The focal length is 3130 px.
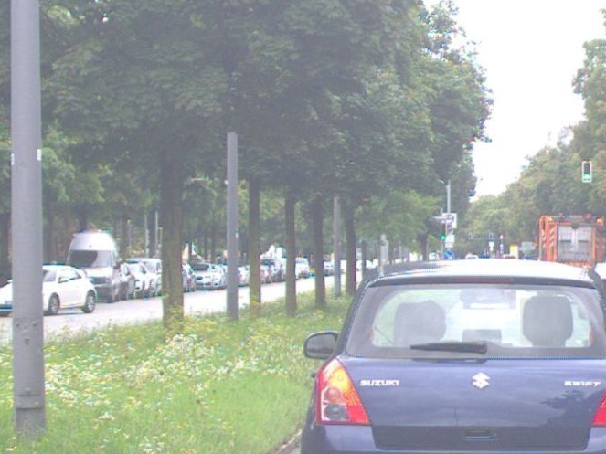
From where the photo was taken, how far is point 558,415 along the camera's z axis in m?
13.7

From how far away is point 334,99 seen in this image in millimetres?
43124

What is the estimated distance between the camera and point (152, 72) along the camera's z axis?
39.1 meters

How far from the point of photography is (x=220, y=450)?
19095 millimetres

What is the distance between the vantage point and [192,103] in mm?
38400
